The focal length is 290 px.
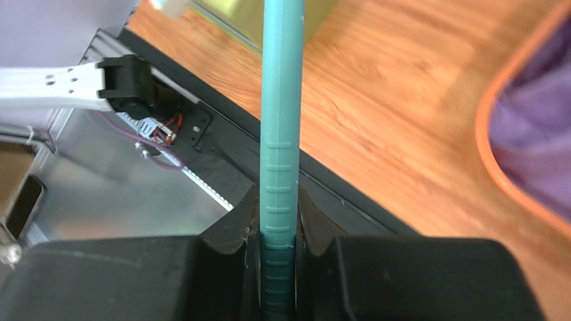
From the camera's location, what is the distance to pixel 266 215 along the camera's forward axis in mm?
86

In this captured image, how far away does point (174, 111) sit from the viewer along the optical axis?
0.54 m

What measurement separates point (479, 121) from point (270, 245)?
24.0cm

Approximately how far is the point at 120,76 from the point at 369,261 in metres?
0.50

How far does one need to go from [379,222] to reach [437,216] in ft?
0.25

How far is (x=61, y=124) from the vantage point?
0.69m

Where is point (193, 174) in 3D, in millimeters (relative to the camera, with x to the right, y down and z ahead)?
(-163, 27, 534)

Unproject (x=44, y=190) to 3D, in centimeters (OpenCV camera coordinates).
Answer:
(-56.3, 7.4, 67.5)

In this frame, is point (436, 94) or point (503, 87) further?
point (436, 94)

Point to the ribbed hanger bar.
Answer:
(281,133)

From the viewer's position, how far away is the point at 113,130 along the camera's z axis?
0.62m

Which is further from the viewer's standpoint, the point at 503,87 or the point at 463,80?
the point at 463,80

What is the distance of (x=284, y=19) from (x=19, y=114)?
0.81 meters

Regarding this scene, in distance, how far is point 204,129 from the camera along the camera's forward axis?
1.753 ft

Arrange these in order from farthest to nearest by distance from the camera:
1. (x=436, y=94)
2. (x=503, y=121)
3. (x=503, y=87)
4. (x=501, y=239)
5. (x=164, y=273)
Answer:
1. (x=436, y=94)
2. (x=501, y=239)
3. (x=503, y=121)
4. (x=503, y=87)
5. (x=164, y=273)

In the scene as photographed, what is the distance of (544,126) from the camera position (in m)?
0.26

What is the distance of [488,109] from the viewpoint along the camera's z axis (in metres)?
0.24

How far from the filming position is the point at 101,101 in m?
0.42
